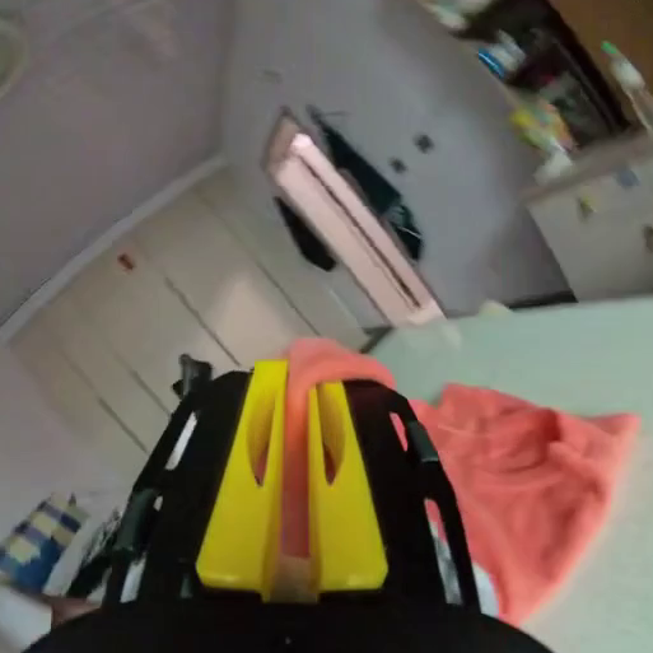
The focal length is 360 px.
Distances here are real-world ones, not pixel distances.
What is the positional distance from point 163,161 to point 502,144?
3.063 m

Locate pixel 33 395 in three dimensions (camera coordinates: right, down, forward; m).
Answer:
(-2.952, 0.636, 2.829)

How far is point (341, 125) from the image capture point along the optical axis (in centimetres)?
225.0

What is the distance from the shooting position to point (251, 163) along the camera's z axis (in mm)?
3417

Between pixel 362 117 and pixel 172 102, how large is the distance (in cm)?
163.6

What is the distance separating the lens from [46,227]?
2.519 meters

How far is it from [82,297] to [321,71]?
312.1 centimetres

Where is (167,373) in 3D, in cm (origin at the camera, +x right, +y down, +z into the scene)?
(-165.9, 47.3, 348.7)

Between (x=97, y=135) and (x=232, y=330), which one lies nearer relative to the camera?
(x=97, y=135)

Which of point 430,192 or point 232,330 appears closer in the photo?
point 430,192

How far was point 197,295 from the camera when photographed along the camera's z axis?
11.997ft

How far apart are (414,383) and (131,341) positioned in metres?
3.529

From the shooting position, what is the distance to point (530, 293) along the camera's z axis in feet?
6.758

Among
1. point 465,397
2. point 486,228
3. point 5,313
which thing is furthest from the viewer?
point 5,313

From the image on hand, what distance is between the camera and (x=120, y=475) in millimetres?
3169

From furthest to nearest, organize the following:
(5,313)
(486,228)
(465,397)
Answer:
(5,313), (486,228), (465,397)

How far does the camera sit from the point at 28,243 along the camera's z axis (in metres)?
2.462

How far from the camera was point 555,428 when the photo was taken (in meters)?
0.293

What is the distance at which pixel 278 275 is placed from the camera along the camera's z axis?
3953mm

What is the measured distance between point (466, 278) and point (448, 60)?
141.8 centimetres

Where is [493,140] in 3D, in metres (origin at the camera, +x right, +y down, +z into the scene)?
(0.844, -0.941, 1.588)

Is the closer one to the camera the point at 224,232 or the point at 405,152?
the point at 405,152

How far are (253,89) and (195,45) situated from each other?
607 millimetres
